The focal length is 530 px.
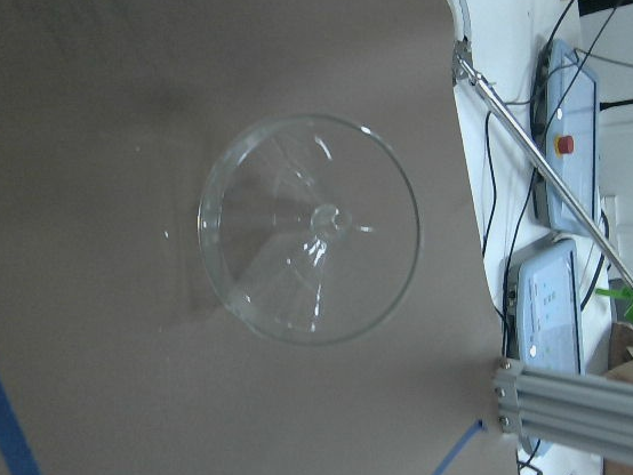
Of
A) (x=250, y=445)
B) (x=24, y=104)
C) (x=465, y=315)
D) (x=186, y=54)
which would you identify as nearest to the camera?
(x=24, y=104)

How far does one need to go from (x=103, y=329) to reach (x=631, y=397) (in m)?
0.42

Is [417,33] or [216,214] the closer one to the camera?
[216,214]

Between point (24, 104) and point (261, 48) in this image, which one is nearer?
point (24, 104)

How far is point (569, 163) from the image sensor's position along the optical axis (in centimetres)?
86.8

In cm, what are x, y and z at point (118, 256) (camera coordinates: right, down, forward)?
(-9.2, 0.9, 24.7)

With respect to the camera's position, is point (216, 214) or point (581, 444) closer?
point (216, 214)

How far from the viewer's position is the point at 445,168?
0.45 meters

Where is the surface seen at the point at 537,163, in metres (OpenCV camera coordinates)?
(0.322, -0.107, 0.774)

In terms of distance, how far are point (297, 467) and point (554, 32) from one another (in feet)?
2.68

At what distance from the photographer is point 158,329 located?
0.858 feet

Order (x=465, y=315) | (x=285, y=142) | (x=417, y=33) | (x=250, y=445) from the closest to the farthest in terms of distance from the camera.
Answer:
1. (x=250, y=445)
2. (x=285, y=142)
3. (x=417, y=33)
4. (x=465, y=315)

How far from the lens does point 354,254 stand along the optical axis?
1.212 ft

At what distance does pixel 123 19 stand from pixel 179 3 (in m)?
0.04

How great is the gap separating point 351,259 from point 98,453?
19.5cm

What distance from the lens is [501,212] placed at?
0.76 metres

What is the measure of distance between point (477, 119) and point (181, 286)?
0.55 meters

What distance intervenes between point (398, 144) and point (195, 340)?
22.0 centimetres

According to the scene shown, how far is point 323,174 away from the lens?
1.141ft

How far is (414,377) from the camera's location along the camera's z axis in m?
0.42

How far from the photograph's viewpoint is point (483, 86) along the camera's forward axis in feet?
2.21

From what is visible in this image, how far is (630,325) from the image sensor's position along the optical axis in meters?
1.20

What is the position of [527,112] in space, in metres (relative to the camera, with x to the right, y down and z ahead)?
(0.327, -0.194, 0.825)
